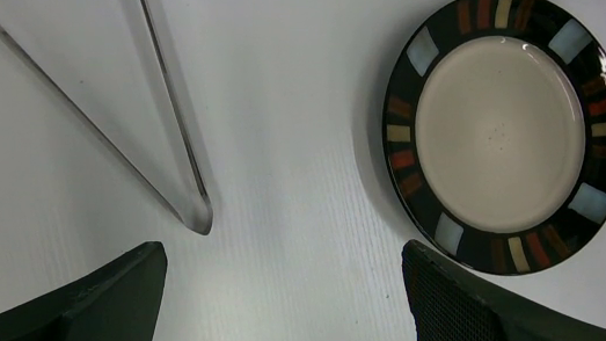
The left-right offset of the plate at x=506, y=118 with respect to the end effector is 18.5 cm to the right.
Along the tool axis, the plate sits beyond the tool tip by 20.5 cm.
